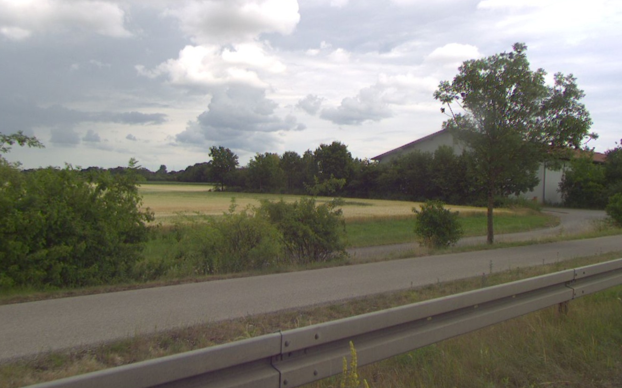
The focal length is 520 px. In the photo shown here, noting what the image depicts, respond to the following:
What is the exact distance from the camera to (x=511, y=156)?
17.4 metres

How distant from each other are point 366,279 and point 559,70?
12631mm

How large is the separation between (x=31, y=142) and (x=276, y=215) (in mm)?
6238

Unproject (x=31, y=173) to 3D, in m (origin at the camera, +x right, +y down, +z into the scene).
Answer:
(-5.05, -0.35, 9.04)

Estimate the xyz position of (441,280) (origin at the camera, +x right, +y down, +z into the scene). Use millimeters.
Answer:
(2219, 1430, 9104)

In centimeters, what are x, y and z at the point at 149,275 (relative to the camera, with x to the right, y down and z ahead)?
(-301, 147, 950)

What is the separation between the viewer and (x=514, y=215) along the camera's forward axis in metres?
41.4

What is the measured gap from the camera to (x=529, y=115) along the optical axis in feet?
61.0

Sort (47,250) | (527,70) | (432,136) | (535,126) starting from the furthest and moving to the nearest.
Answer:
(432,136)
(535,126)
(527,70)
(47,250)

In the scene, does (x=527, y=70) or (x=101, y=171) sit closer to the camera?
(x=101, y=171)

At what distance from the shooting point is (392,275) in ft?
32.9

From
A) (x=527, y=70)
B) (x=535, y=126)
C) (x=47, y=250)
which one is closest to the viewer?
(x=47, y=250)

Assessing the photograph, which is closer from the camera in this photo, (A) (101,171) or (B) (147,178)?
(A) (101,171)

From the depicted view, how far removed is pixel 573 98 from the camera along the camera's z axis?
17.6 meters

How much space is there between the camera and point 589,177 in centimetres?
6268

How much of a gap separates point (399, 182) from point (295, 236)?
2187 inches

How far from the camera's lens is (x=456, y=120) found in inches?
767

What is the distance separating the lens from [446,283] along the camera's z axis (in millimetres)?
9341

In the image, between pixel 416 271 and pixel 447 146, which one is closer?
pixel 416 271

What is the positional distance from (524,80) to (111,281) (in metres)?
13.9

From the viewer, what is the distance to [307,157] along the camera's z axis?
79911mm

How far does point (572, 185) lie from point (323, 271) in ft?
202

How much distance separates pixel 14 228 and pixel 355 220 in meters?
24.5
